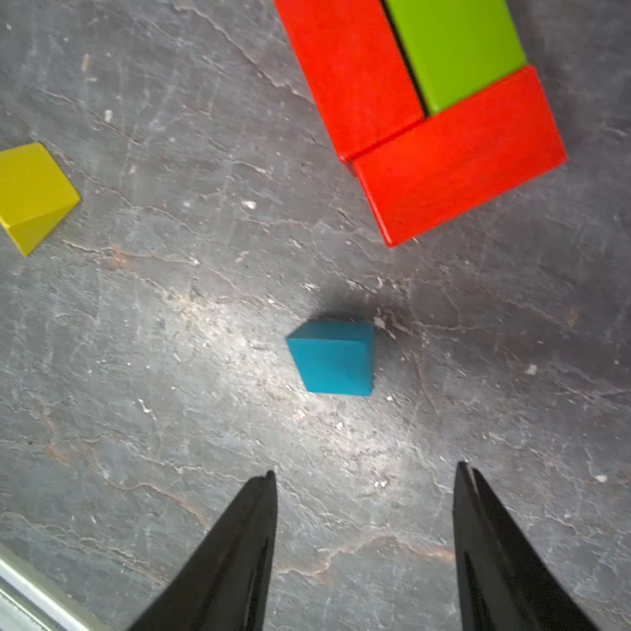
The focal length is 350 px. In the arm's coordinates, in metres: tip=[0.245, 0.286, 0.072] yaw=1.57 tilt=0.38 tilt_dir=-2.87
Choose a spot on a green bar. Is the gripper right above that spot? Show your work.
Green bar: pixel (457, 48)
Spot straight below the gripper: (370, 414)
Offset right in the picture ≈ 0.027 m
Offset up in the picture ≈ 0.122 m
Picture right, in the arm's axes = (cos(yaw), sin(yaw)) = (cos(1.57), sin(1.57)) = (0.001, 1.000)
Picture up, in the arm's axes = (-sin(yaw), cos(yaw)) = (-1.000, 0.001)
Move = offset right * picture right + offset up * picture up = 0.027 * (0.001, 1.000) + 0.122 * (-1.000, 0.001) = (-0.122, 0.027) m
New position = tip + move = (0.245, 0.286) + (-0.122, 0.027) = (0.123, 0.313) m
Distance to move = sqrt((-0.122)^2 + 0.027^2) = 0.125 m
Lined up (within 0.02 m)? 0.125 >= 0.02, so no
